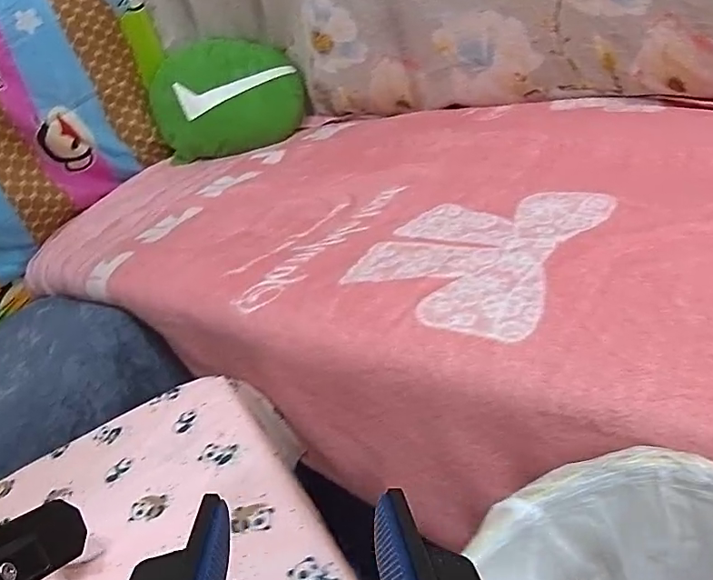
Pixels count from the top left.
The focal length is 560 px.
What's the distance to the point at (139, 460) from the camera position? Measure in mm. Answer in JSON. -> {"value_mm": 466}
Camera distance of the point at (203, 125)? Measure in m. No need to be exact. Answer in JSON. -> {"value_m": 1.18}
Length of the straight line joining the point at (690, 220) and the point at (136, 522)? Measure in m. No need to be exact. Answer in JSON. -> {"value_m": 0.57}
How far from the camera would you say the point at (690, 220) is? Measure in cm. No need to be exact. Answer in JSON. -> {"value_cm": 48}
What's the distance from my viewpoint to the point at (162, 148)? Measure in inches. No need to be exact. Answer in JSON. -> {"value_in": 49}
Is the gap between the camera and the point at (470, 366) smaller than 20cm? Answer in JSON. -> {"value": false}
